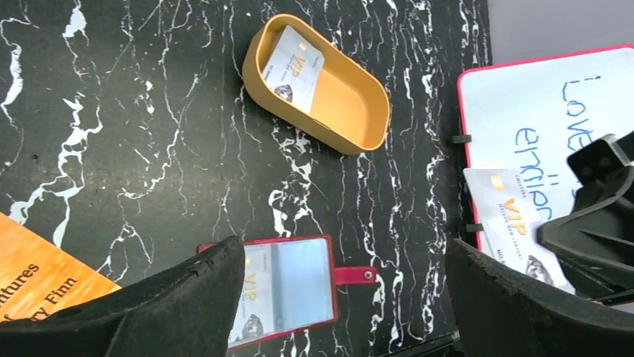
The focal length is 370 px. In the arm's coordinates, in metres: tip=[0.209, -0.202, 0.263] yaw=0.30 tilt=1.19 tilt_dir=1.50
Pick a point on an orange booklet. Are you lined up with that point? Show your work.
Orange booklet: at (44, 282)
Going straight down, the gripper lands at: (161, 256)
Offset right in the picture ≈ -0.081 m
Offset up in the picture ≈ -0.020 m
Picture right, in the arm's axes = (cos(yaw), sin(yaw)) = (cos(0.30), sin(0.30)) = (0.955, 0.296)
Picture up, in the arm's axes = (-sin(yaw), cos(yaw)) = (-0.296, 0.955)
Move = offset right × picture right + offset up × picture up = -0.081 × (0.955, 0.296) + (-0.020) × (-0.296, 0.955) = (-0.071, -0.043) m
New position = tip + move = (0.209, -0.202) + (-0.071, -0.043) = (0.138, -0.245) m
Distance to move = √((-0.071)² + (-0.043)²) = 0.083 m
Lined up (within 0.02 m)? 0.083 ≥ 0.02, so no
